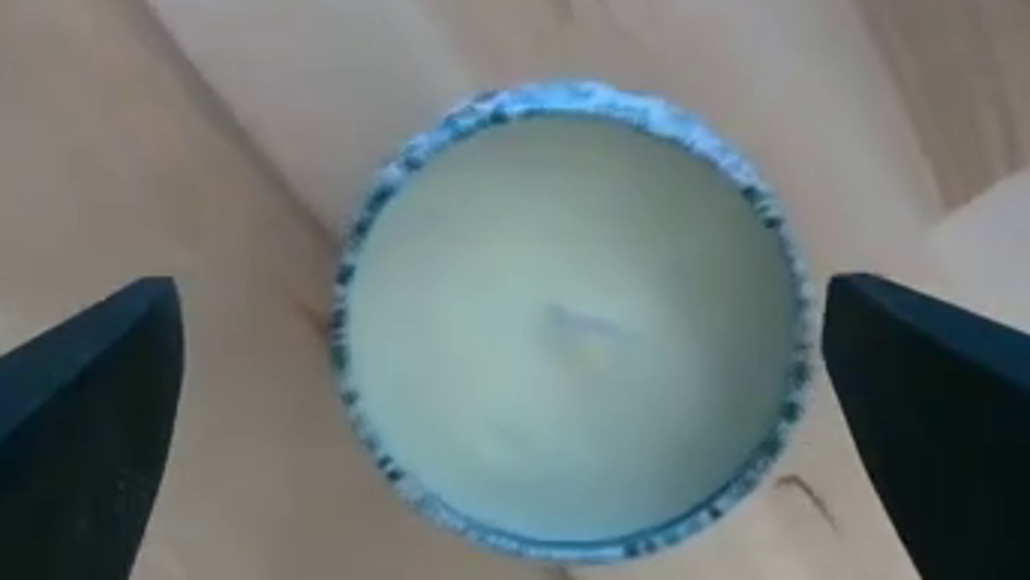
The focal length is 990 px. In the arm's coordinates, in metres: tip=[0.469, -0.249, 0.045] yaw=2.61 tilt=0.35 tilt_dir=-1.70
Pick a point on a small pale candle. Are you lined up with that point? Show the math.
Small pale candle: pixel (569, 317)
Spot straight below the gripper: (535, 305)
Error right in the image: about 0.005 m
Error up in the image: about -0.002 m
Image right, in the arm's axes = (cos(yaw), sin(yaw)) = (cos(2.61), sin(2.61)) = (-0.862, 0.507)
Image up, in the arm's axes = (-sin(yaw), cos(yaw)) = (-0.507, -0.862)
Move = error right * image right + error up * image up = 0.005 * (-0.862, 0.507) + (-0.002) * (-0.507, -0.862) = (-0.003, 0.004) m
Target = tip + move = (0.469, -0.249) + (-0.003, 0.004) = (0.466, -0.245) m
Distance to move = sqrt((-0.003)^2 + 0.004^2) = 0.005 m
Lined up (within 0.02 m)? 0.005 < 0.02, so yes
